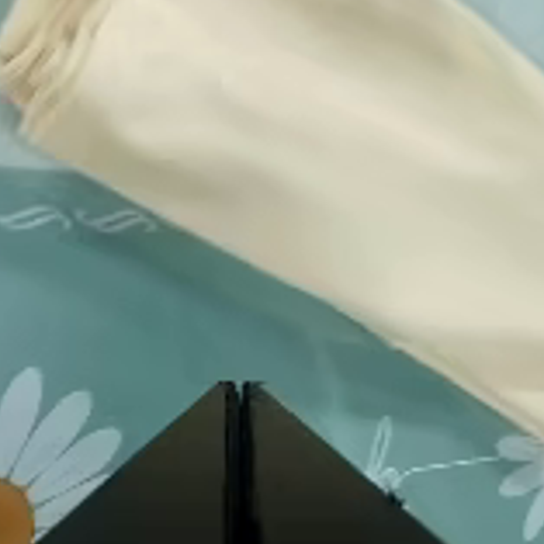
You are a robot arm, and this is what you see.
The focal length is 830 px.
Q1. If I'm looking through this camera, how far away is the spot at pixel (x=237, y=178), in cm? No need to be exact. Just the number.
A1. 33

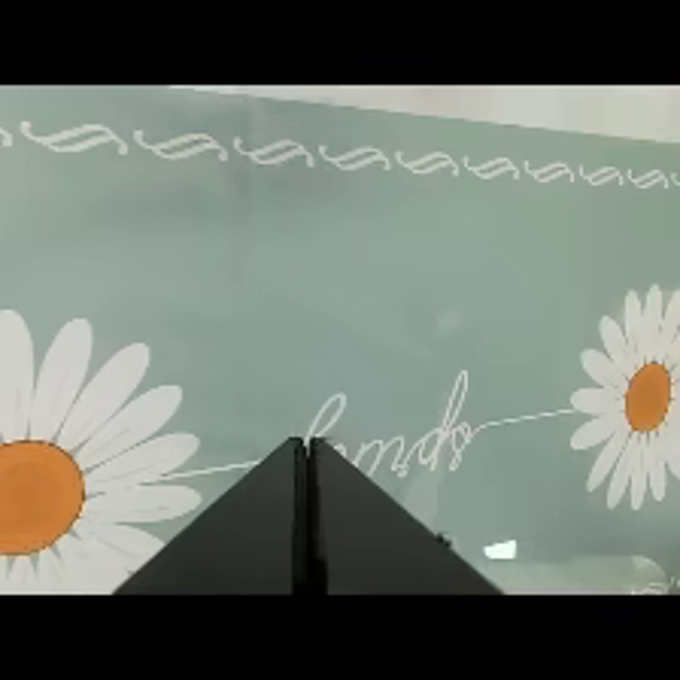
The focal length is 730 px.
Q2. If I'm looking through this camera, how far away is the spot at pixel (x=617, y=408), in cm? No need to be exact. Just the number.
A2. 37

